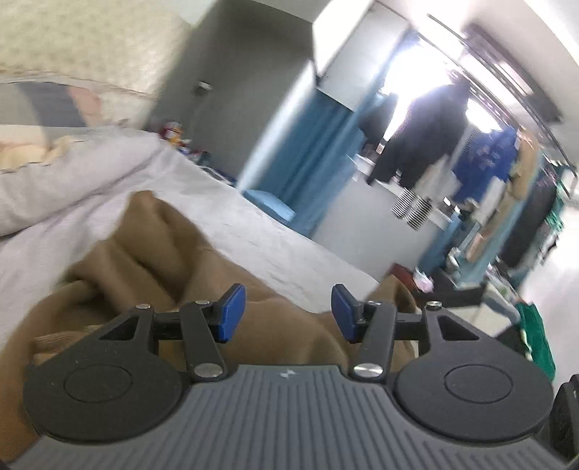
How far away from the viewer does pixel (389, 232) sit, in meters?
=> The distance between the lens and pixel (389, 232) is 2.331 m.
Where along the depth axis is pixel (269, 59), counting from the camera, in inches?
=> Pixel (269, 59) has a depth from the camera of 48.4 in.
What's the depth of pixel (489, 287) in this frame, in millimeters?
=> From the lens, pixel (489, 287) is about 593 mm away.
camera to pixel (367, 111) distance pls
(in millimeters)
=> Pixel (367, 111) has a depth from the camera of 1942 mm.
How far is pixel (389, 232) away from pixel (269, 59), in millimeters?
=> A straight line from pixel (389, 232) to pixel (269, 59) would be 1749 mm long.
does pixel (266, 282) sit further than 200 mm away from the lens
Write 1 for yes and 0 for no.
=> 1
